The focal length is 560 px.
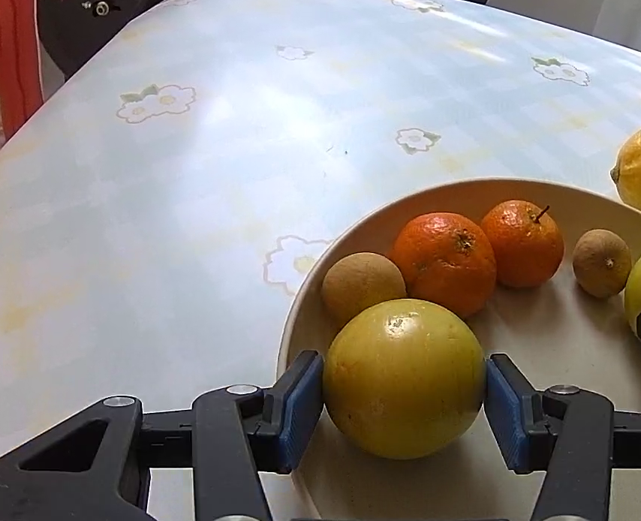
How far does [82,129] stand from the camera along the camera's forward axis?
0.285 meters

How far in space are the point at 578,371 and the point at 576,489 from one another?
0.146m

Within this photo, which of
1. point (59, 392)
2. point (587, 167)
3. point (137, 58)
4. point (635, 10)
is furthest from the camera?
point (635, 10)

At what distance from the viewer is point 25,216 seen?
238mm

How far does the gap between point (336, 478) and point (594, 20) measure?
3.779ft

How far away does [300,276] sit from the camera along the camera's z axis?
224 millimetres

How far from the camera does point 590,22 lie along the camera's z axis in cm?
99.4

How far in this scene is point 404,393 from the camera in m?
0.132

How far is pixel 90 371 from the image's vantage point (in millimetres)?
189

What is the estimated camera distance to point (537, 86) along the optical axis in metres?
0.350

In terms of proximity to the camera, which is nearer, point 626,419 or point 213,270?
point 626,419

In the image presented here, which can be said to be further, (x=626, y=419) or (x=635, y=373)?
(x=635, y=373)

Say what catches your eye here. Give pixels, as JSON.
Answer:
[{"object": "cream plate", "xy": [291, 347]}]

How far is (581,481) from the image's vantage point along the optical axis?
68 millimetres

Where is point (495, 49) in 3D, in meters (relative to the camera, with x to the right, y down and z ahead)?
(0.128, -0.159, 0.386)

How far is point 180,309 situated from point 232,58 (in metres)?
0.198

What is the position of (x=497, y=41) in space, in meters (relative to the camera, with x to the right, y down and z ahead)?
(0.133, -0.169, 0.395)

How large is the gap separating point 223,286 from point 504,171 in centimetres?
15.8
